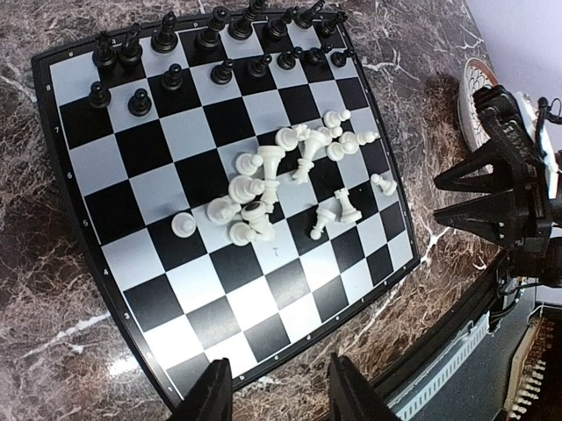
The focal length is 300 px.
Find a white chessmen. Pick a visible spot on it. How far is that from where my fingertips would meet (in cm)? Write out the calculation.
Where the fingertips would meet: pixel (280, 371), depth ≈ 9.2 cm
White chessmen: pixel (327, 217), depth ≈ 24.0 cm
Forward = object depth − fingertip depth = 24.0 − 9.2 = 14.8 cm
Right of the fingertips ≈ 4.1 cm
Down from the fingertips ≈ -5.0 cm
Straight-line distance = √(forward² + right² + down²) = √(14.8² + 4.1² + (-5.0)²) = 16.2 cm
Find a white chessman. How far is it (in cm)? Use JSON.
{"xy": [248, 162], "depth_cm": 19.7}
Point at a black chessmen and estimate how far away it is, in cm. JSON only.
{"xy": [164, 39], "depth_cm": 17.5}
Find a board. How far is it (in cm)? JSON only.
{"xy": [196, 300], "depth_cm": 19.3}
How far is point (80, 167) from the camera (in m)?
0.16
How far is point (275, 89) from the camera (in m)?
0.22
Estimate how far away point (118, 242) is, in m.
0.17
